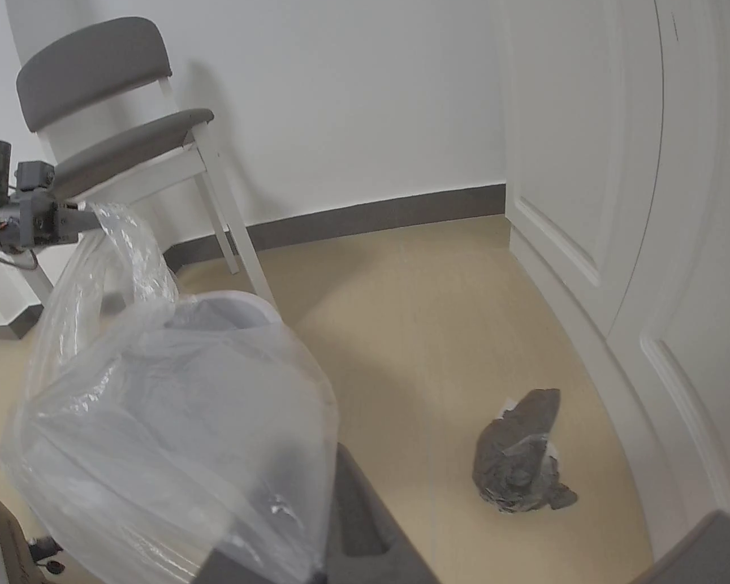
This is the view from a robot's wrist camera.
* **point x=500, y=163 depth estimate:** 777 mm
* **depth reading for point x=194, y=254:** 940 mm
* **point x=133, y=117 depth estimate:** 646 mm
